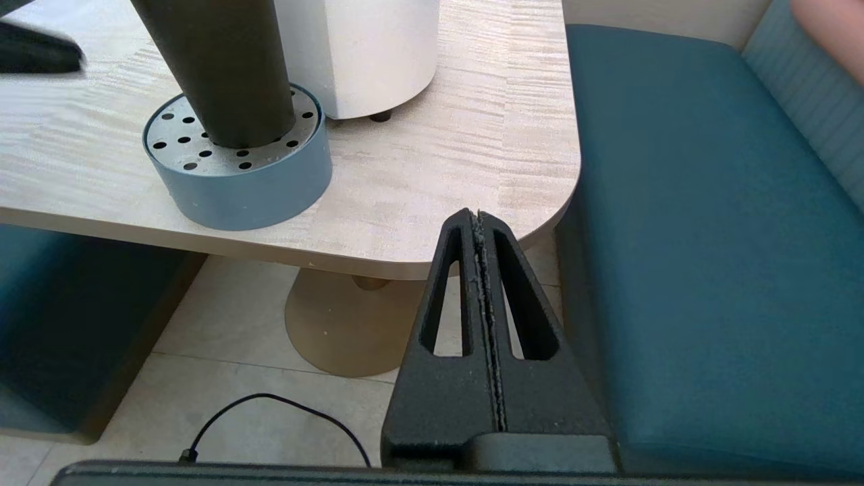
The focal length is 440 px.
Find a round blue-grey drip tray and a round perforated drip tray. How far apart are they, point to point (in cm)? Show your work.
Round blue-grey drip tray: pixel (238, 187), depth ≈ 27.9 cm
Round perforated drip tray: pixel (181, 147), depth ≈ 28.9 cm
Gap across the image ≈ 5.2 cm
Depth gap = 28.9 − 27.9 = 1.0 cm
Total distance = √(gap across the image² + depth gap²) = √(5.2² + 1.0²) = 5.3 cm
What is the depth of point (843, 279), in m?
0.671
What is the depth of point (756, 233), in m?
0.726
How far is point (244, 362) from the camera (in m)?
1.045
